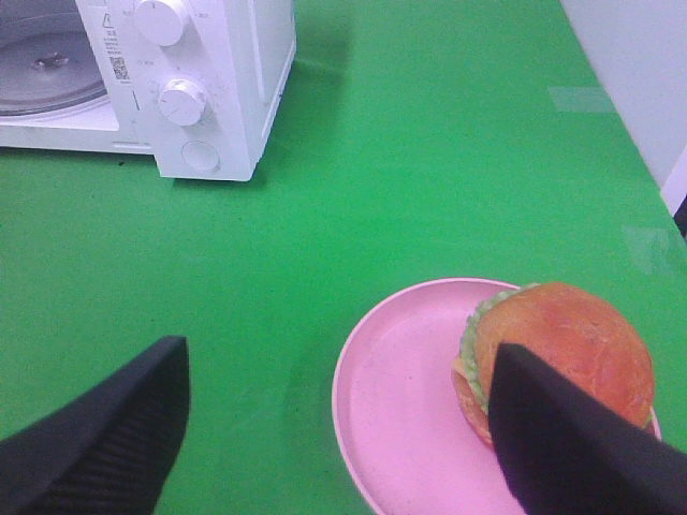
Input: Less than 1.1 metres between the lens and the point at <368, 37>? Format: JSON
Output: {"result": true}
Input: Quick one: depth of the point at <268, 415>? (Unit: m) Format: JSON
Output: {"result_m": 0.369}
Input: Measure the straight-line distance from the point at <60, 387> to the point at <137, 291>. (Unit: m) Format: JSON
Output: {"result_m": 0.094}
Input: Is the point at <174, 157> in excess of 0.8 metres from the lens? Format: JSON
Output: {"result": false}
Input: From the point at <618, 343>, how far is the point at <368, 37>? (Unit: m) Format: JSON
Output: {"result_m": 0.594}
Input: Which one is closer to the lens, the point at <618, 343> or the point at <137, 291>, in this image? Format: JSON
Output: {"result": "point at <618, 343>"}
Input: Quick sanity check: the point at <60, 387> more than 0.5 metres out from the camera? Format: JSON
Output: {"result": false}
